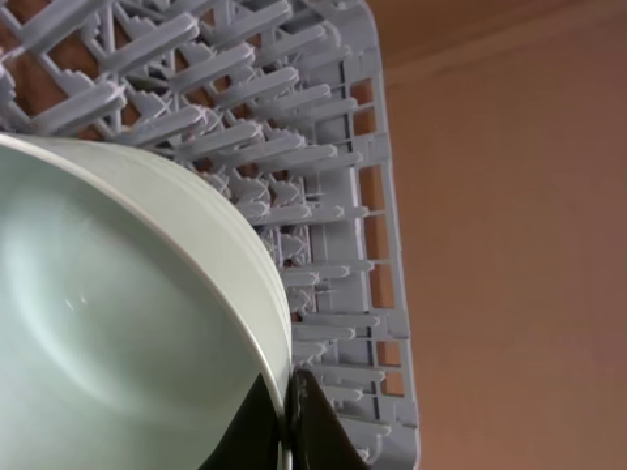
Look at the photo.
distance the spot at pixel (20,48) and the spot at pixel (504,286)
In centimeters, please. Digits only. 51.8
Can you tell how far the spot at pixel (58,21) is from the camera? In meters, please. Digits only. 0.217
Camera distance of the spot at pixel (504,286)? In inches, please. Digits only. 20.5
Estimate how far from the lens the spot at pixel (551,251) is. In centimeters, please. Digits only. 50.7
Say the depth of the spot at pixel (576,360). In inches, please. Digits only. 18.7
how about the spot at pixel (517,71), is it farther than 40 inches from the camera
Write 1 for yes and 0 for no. 0
